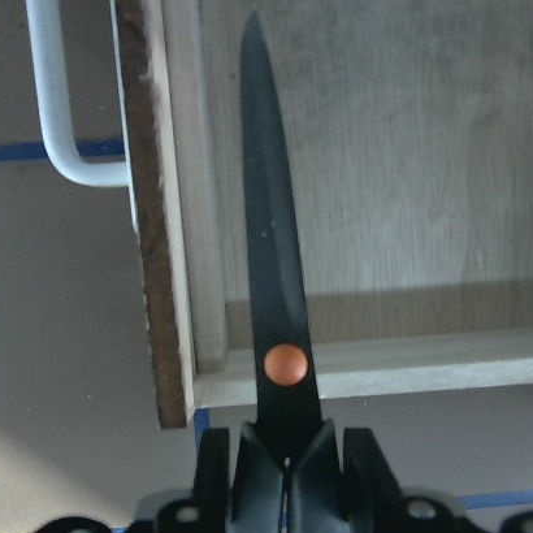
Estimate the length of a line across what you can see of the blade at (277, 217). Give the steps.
Physical size ≈ 9.3 cm
Edges: (270, 60), (290, 459)
Size in the image = √((290 − 270)² + (459 − 60)²) = 400 px
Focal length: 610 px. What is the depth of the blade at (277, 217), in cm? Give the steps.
Depth = focal length × physical size ÷ size in the image = 610 × 9.3 ÷ 400 = 14.2 cm
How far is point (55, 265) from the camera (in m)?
0.356
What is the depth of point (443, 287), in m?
0.252
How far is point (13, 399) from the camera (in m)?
0.367
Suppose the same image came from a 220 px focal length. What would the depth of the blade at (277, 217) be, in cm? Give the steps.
Depth = focal length × physical size ÷ size in the image = 220 × 9.3 ÷ 400 = 5.1 cm
